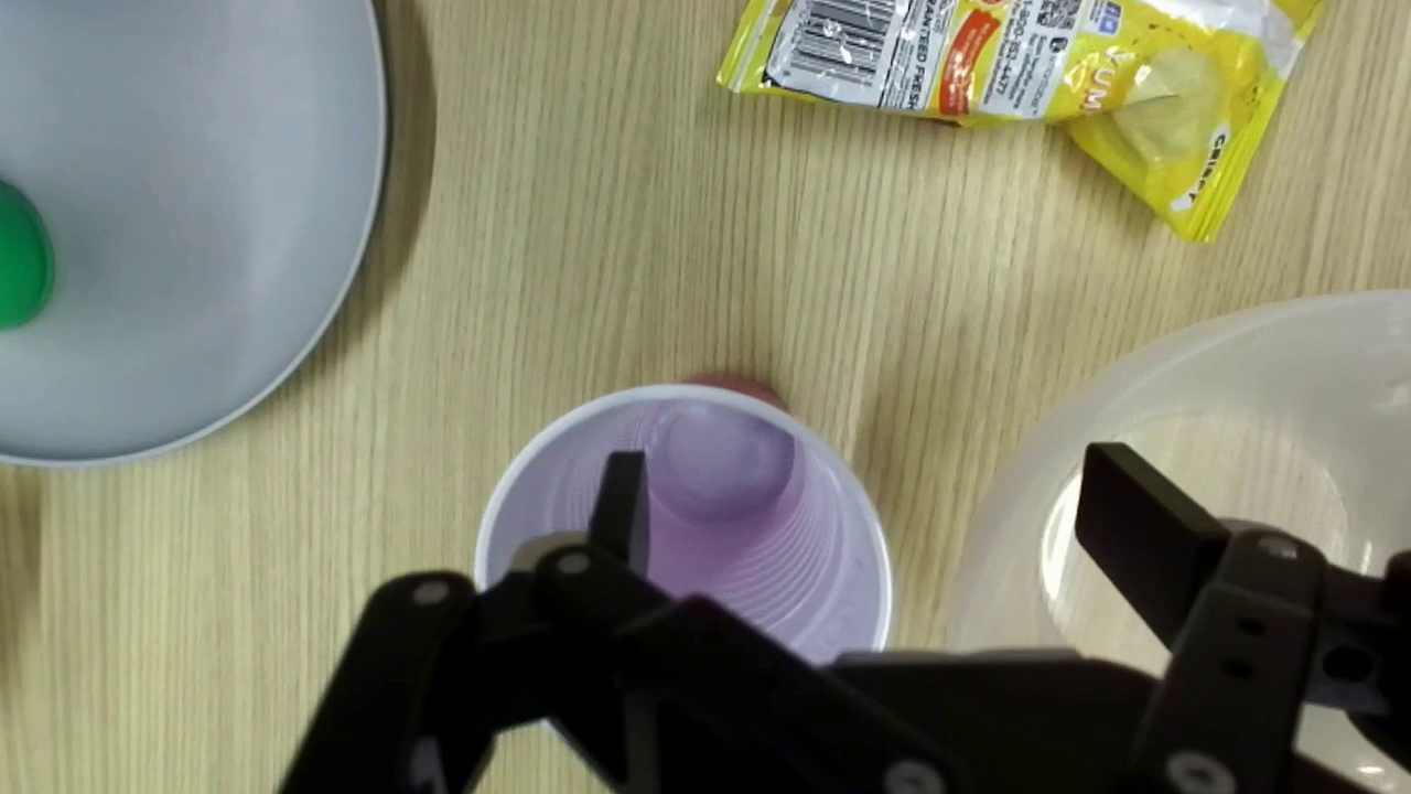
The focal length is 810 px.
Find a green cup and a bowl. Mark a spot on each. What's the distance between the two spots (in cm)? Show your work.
Green cup: at (23, 256), depth ~ 27.9 cm
Bowl: at (1268, 369), depth ~ 26.8 cm
Gap in the image plane ~ 42.4 cm
Depth gap = 27.9 - 26.8 = 1.1 cm
Distance = sqrt(gap in the image plane**2 + depth gap**2) = sqrt(42.4**2 + 1.1**2) = 42.4 cm
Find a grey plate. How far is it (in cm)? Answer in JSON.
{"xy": [221, 331], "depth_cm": 29.2}
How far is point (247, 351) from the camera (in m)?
0.29
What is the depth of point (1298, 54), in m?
0.25
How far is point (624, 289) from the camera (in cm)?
28.2
